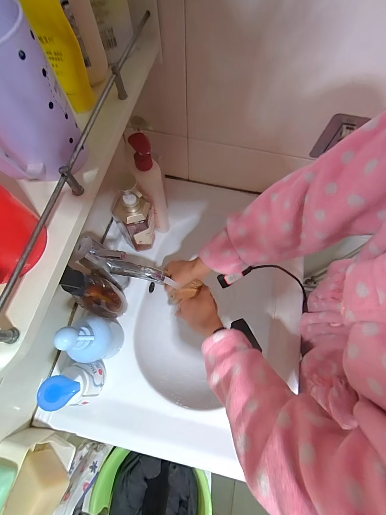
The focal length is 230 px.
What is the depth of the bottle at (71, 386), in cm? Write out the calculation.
Opposite edges: (36, 395), (106, 375)
Real span ≈ 12.3 cm
Span in pixels = sqrt((106 - 36)^2 + (395 - 375)^2) = 73 px
Depth = focal length * real span / span in pixels = 230 * 12.3 / 73 = 38.8 cm
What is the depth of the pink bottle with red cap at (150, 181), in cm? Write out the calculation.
Opposite edges: (131, 133), (167, 231)
Real span ≈ 22.0 cm
Span in pixels = sqrt((167 - 131)^2 + (231 - 133)^2) = 104 px
Depth = focal length * real span / span in pixels = 230 * 22.0 / 104 = 48.7 cm
